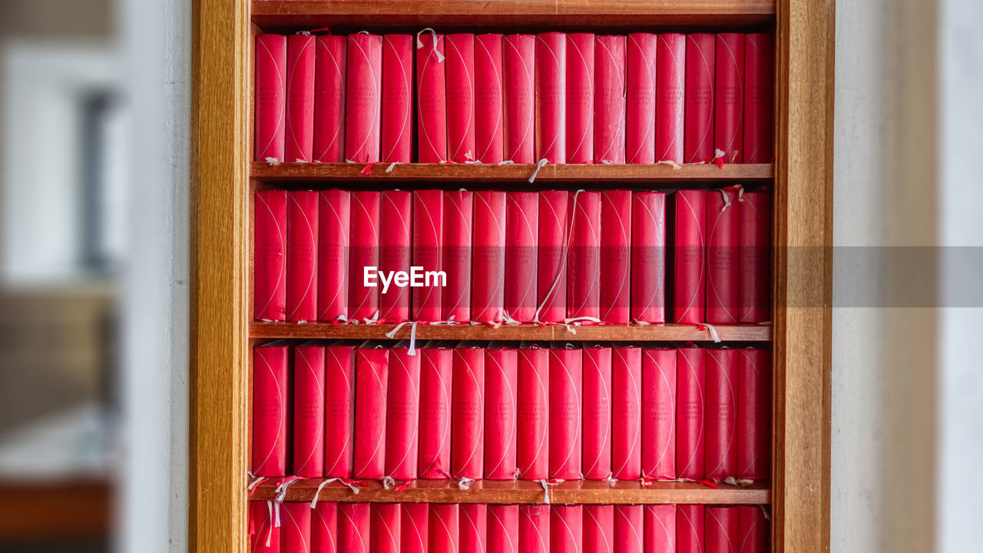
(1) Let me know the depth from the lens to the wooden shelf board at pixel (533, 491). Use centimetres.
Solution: 93.8 cm or so.
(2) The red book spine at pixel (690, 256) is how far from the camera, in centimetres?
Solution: About 96.0 cm.
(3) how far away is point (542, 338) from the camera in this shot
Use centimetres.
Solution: I'd say 94.3 cm.
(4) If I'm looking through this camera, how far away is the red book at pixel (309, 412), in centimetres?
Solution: Around 96.7 cm.
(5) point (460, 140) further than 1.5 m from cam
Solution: no
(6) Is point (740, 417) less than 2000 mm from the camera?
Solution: yes
